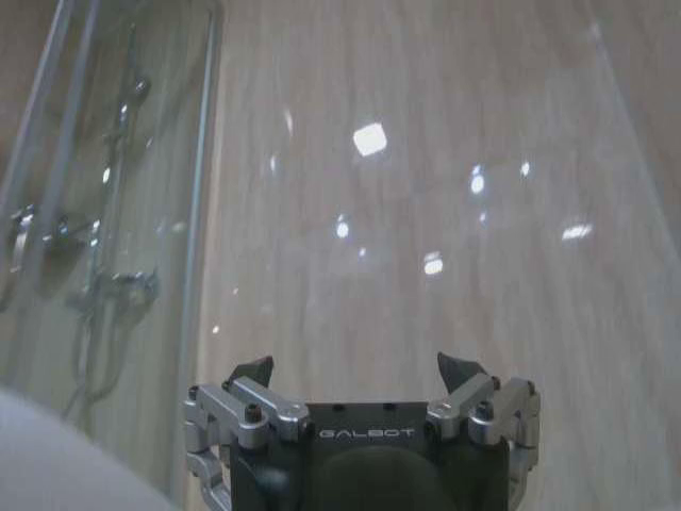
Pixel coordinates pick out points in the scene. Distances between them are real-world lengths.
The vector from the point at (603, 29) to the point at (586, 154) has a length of 0.199 m.
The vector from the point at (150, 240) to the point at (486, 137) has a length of 1.024 m.
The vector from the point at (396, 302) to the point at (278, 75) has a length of 0.706 m.
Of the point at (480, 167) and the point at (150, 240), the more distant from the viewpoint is the point at (150, 240).
